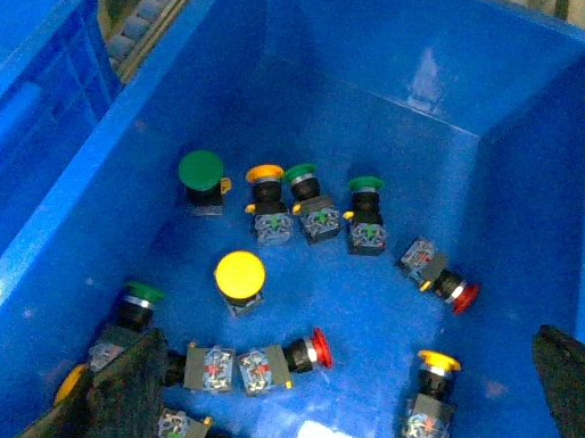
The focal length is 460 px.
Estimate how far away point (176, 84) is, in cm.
31.6
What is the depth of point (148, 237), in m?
0.370
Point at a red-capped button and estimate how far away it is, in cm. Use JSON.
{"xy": [322, 347], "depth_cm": 35.9}
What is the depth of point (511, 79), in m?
0.453
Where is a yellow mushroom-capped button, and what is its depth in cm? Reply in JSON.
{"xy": [239, 275], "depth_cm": 33.9}
